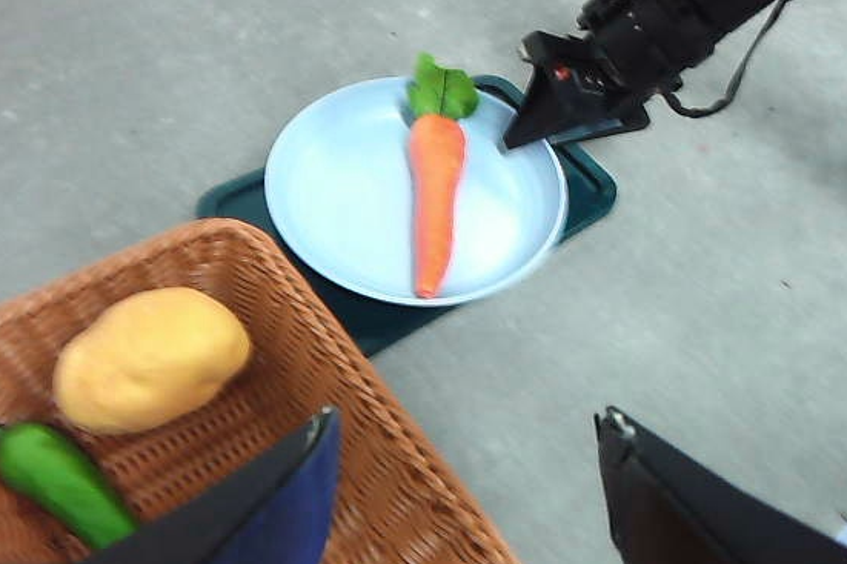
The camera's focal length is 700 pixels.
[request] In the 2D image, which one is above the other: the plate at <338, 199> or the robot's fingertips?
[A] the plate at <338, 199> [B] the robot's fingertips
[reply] A
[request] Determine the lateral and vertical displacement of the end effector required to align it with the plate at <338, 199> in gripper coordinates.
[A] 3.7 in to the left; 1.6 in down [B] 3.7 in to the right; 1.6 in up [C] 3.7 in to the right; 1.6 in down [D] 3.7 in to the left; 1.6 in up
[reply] A
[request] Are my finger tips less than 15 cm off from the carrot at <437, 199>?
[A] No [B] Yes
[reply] A
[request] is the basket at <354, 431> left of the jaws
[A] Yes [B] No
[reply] A
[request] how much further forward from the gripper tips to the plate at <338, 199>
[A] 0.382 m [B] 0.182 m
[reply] A
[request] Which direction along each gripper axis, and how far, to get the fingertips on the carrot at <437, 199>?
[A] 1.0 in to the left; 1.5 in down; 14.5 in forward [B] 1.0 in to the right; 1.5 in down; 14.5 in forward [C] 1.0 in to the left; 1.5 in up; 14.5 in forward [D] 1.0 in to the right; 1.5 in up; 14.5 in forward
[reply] A
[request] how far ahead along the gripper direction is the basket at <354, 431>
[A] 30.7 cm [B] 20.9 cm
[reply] B
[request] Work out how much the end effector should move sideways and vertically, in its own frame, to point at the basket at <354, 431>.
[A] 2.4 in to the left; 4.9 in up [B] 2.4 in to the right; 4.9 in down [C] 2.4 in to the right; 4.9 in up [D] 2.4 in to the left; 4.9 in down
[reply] D
